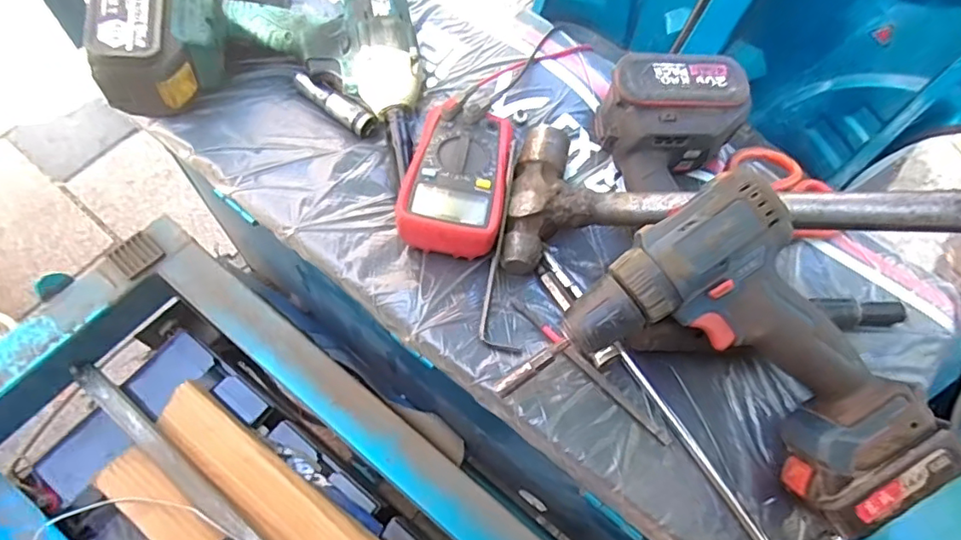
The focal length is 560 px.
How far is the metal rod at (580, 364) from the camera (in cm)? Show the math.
Edge pixels: (512, 302), (670, 444)
Real size ≈ 15.4 cm
Size in pixels = √((670 - 512)² + (444 - 302)²) = 212 px
Depth = focal length × real size / size in pixels = 560 × 15.4 / 212 = 40.7 cm
